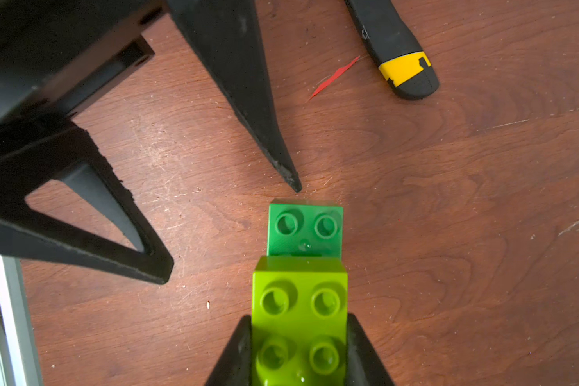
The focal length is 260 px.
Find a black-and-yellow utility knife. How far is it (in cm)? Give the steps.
Position in the image: (394, 47)
Endpoints: (360, 34), (396, 12)
Apparent size = sqrt((396 - 360)**2 + (34 - 12)**2) = 42 px
True size ~ 3.6 cm
Distance from the camera = focal length * true size / apparent size = 260 * 3.6 / 42 = 22.3 cm
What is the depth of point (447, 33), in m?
0.24
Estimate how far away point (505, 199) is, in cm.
24.9
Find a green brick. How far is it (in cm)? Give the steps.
Position in the image: (306, 231)
Endpoints: (268, 229), (342, 232)
Apparent size = sqrt((342 - 268)**2 + (232 - 229)**2) = 74 px
True size ~ 3.2 cm
Distance from the camera = focal length * true size / apparent size = 260 * 3.2 / 74 = 11.2 cm
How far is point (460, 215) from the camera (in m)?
0.25
